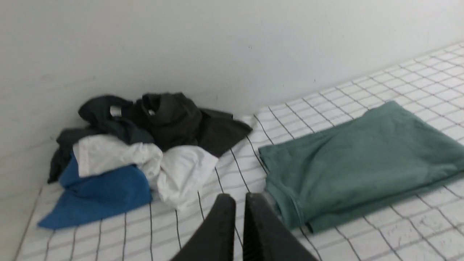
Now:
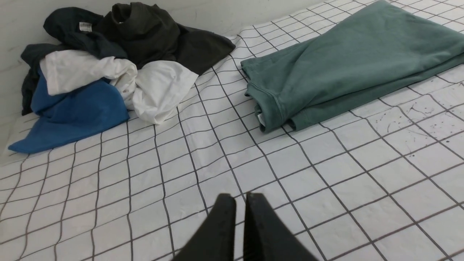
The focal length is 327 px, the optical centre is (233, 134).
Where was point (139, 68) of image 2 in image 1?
[164, 152]
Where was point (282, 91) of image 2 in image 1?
[300, 194]
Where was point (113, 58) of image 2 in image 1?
[141, 144]
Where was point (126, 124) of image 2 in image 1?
[149, 205]
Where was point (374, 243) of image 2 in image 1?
out of view
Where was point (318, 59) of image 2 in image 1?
[333, 161]
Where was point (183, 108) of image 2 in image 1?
[204, 193]
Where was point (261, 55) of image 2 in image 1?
[277, 141]
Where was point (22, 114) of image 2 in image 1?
[48, 182]
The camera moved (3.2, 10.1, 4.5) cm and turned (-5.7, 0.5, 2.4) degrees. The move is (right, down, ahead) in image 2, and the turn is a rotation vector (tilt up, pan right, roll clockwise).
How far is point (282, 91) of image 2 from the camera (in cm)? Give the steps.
Match in image 1: (300, 194)
Lens distortion: small
With the camera's turn undone = (300, 194) rotated by (5.7, -0.5, -2.4) degrees = (298, 158)
Disparity in y = 158 - 91 = 67 px
Pixels from centre = 158 - 134 = 24 px
Depth = (focal length * move down - pixels from centre * move ahead) / disparity = (327 * 10.1 - 24 * 4.5) / 67 = (3302.7 - 108) / 67 = 3194.7 / 67 = 47.7 cm
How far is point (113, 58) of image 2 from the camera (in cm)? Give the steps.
Match in image 1: (141, 144)
Lens distortion: small
With the camera's turn undone = (141, 144) rotated by (5.7, -0.5, -2.4) degrees = (138, 115)
Disparity in y = 115 - 58 = 57 px
Pixels from centre = 115 - 134 = -19 px
Depth = (focal length * move down - pixels from centre * move ahead) / disparity = (327 * 10.1 - (-19) * 4.5) / 57 = (3302.7 - (-85.5)) / 57 = 3388.2 / 57 = 59.4 cm
